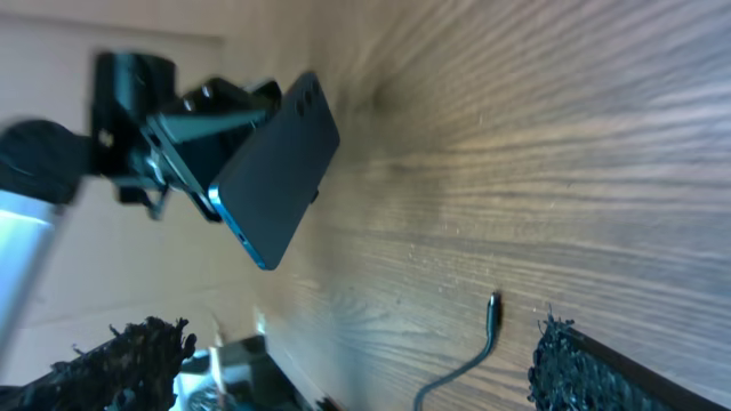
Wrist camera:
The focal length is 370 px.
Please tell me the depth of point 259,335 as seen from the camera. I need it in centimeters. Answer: ~101.0 cm.
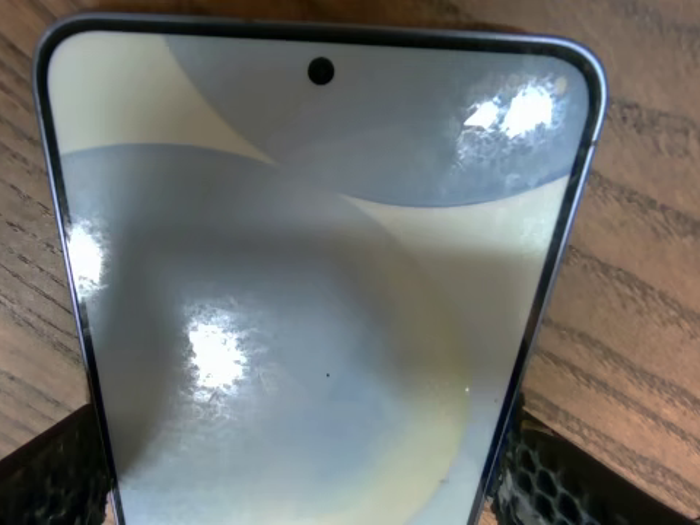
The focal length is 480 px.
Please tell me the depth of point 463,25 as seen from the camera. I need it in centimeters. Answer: ~6.7 cm.
